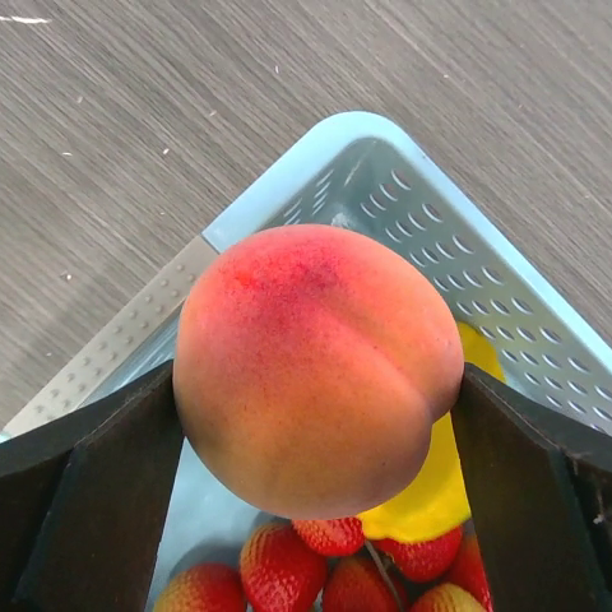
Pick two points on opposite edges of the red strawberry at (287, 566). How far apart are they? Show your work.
Actual size ≈ 3.6 cm
Endpoints: (240, 566), (327, 566)
Size in pixels = 327 - 240 = 87 px
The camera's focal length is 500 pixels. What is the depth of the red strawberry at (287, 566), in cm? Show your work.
Distance from the camera = focal length · actual size / size in pixels = 500 · 3.6 / 87 = 20.7 cm
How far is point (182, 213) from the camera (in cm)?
22.5
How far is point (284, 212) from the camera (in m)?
0.153
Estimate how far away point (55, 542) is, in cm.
7.5
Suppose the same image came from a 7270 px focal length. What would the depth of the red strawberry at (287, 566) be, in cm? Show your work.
Distance from the camera = focal length · actual size / size in pixels = 7270 · 3.6 / 87 = 300.8 cm
